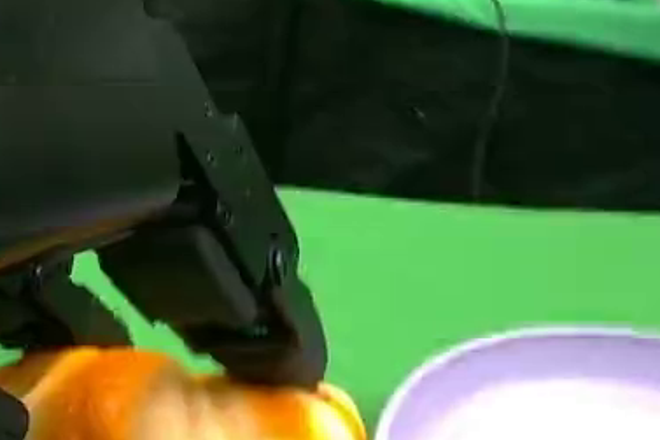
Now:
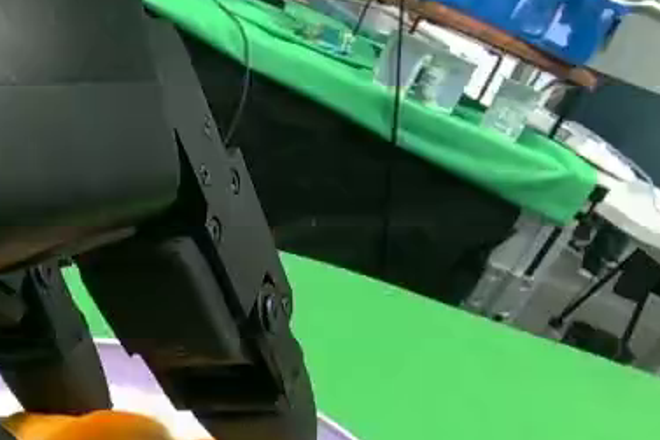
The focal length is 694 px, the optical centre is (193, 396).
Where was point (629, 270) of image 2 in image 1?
out of view
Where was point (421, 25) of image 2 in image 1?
out of view
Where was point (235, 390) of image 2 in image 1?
moved
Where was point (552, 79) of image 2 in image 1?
out of view
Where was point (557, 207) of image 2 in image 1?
out of view
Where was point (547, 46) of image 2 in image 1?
out of view
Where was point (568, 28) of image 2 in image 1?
out of view
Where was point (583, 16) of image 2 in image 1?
out of view
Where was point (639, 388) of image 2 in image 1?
out of view
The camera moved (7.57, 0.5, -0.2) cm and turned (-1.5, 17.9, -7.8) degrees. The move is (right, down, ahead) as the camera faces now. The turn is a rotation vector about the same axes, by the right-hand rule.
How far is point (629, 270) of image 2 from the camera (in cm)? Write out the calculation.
Match in image 1: out of view, so can't triangulate
Estimated depth ≈ 264.5 cm
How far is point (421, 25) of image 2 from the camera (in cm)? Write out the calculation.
Match in image 1: out of view, so can't triangulate
Estimated depth ≈ 87.0 cm
